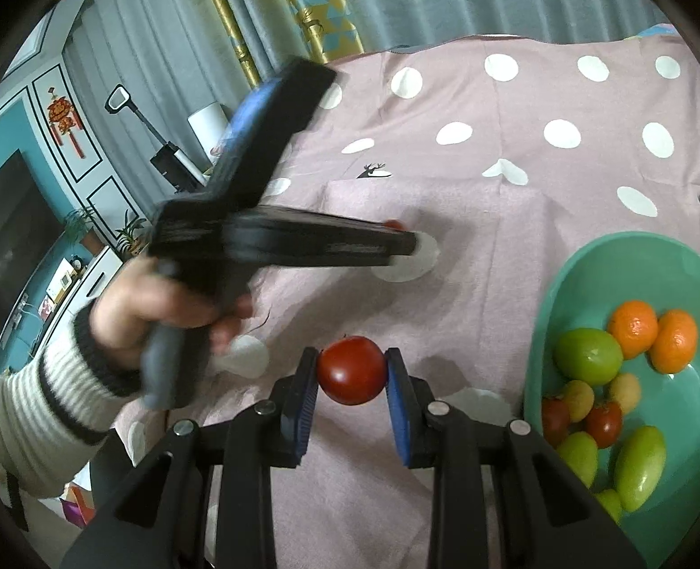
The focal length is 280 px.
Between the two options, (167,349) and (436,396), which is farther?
(436,396)

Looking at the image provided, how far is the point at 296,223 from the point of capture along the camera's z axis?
3.99 inches

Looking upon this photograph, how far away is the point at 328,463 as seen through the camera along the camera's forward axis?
0.410ft

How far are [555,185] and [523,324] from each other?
0.785 ft

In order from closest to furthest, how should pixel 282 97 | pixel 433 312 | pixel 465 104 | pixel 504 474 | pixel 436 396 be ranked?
pixel 504 474 → pixel 282 97 → pixel 436 396 → pixel 433 312 → pixel 465 104

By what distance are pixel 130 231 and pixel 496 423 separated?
8.550 ft

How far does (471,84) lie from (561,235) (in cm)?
39.1

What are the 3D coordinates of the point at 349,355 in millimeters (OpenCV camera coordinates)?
(0, 28, 107)

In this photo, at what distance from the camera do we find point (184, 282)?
9.6 cm

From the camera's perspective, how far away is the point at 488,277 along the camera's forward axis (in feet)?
0.64

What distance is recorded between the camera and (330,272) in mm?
283

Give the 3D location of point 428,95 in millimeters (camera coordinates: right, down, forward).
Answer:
(155, -380, 440)

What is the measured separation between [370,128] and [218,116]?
2.857 ft

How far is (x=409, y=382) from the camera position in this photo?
0.09 metres

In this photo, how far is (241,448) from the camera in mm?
58

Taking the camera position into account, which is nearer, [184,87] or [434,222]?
[434,222]

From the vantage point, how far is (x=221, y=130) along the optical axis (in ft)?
3.27

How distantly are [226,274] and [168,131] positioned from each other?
173.9 cm

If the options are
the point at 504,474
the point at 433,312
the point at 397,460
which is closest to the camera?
the point at 504,474

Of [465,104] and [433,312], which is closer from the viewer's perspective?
[433,312]

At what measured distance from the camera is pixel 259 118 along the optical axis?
0.10 m

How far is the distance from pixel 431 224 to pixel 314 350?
21.1cm

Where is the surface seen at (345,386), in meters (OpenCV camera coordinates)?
(-0.002, 0.040, 0.102)
